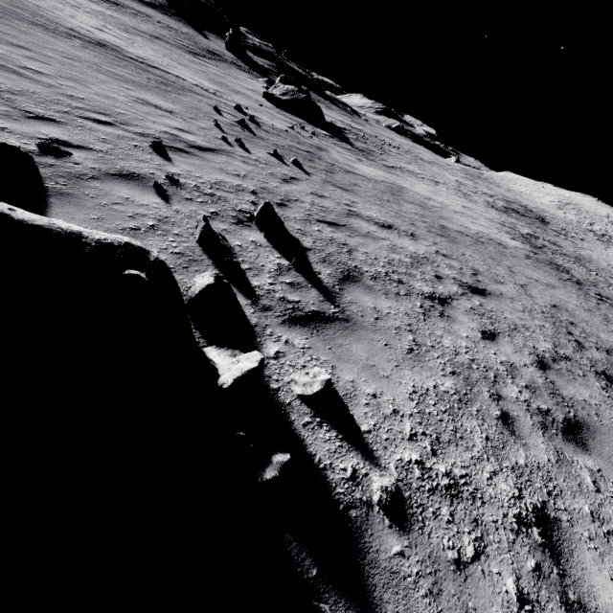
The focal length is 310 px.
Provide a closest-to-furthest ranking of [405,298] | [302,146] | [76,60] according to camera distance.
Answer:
[405,298]
[76,60]
[302,146]

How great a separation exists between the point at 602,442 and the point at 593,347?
4760mm

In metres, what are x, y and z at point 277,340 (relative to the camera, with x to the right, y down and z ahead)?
(-0.33, 0.38, 3.44)

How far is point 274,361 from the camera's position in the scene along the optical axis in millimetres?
3168

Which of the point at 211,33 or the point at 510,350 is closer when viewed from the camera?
the point at 510,350

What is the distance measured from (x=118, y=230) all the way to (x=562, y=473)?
6.12m

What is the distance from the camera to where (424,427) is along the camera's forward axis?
10.8 feet

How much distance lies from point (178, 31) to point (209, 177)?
180 ft

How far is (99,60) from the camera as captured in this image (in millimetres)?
11172

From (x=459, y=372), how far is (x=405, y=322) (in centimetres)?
107

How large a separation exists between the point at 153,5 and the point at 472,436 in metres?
75.4

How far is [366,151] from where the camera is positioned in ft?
86.3

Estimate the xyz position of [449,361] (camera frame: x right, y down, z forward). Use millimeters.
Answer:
(2142, 824, 4586)

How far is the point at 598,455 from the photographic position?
13.8ft

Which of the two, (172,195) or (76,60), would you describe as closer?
(172,195)

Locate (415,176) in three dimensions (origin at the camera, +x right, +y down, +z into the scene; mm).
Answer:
(8923, -10652, 25156)

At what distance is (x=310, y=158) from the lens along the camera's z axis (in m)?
13.0

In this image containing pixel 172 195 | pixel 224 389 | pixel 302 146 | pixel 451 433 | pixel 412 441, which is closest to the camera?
pixel 224 389

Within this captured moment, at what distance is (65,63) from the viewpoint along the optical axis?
29.6ft

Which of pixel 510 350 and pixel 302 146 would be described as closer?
pixel 510 350

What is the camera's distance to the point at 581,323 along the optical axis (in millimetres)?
9453

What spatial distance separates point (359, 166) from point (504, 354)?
48.7 feet

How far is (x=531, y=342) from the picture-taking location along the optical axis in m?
6.53
